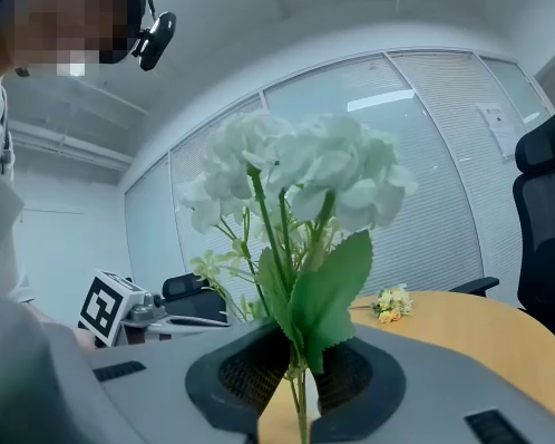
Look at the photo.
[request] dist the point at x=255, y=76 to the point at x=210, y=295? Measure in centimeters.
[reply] 186.2 cm
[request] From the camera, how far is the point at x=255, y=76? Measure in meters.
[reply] 1.276 m
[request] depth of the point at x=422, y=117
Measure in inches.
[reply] 31.2 in
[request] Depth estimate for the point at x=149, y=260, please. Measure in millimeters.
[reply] 1565 mm
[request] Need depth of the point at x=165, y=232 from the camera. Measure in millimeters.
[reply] 1477 mm
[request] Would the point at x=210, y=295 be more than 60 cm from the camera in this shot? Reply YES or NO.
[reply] YES
